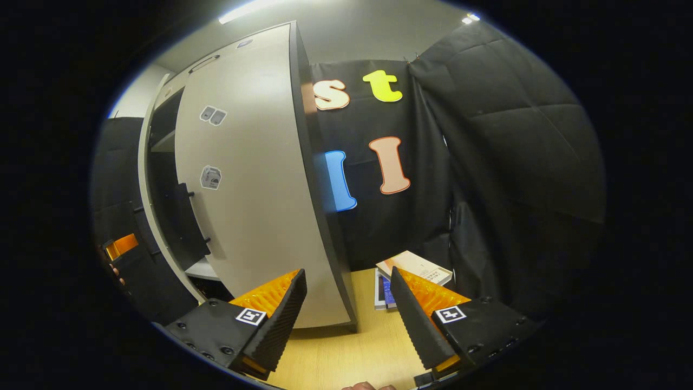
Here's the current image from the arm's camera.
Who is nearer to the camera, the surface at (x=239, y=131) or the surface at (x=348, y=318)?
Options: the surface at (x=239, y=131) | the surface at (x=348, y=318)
the surface at (x=239, y=131)
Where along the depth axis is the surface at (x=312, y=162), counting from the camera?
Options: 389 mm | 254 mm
254 mm
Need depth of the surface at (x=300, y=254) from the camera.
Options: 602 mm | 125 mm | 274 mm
274 mm
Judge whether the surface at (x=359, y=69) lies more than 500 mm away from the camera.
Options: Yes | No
Yes
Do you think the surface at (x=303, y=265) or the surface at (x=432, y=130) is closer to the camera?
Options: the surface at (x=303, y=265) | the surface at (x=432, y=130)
the surface at (x=303, y=265)
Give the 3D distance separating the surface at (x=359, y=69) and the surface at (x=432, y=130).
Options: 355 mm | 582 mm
582 mm
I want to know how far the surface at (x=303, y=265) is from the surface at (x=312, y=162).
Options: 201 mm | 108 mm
201 mm
